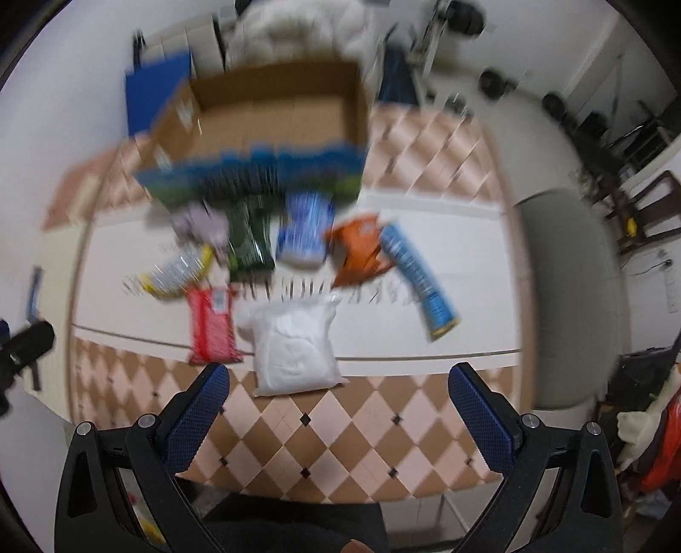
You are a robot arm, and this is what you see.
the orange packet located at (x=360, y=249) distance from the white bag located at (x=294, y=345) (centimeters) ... 11.2
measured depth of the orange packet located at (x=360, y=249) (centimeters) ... 25.6
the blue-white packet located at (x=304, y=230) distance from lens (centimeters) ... 26.7
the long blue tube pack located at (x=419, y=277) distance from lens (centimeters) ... 27.1
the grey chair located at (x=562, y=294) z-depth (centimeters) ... 28.5
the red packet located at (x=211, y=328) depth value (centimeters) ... 25.4
